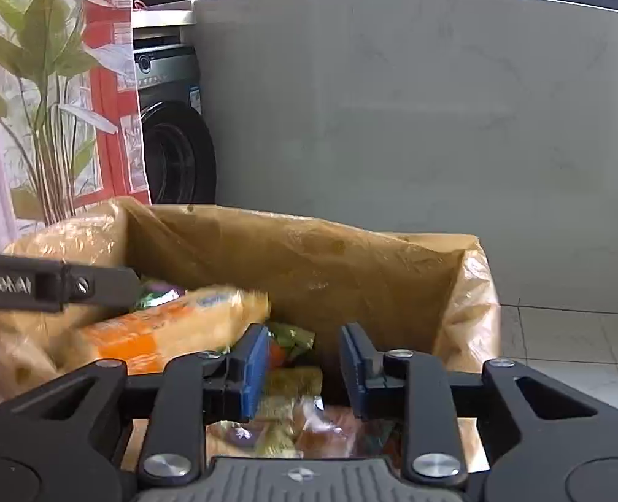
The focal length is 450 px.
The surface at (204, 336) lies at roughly 25 cm from the camera.
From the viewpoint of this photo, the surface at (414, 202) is 140 cm away.
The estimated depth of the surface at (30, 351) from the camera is 19 cm.
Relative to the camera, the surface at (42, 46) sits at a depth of 56 cm.
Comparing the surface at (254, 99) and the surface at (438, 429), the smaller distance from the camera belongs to the surface at (438, 429).
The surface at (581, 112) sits 112 cm from the camera.
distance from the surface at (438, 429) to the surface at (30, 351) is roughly 20 cm
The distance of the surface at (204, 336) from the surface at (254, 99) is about 127 cm.
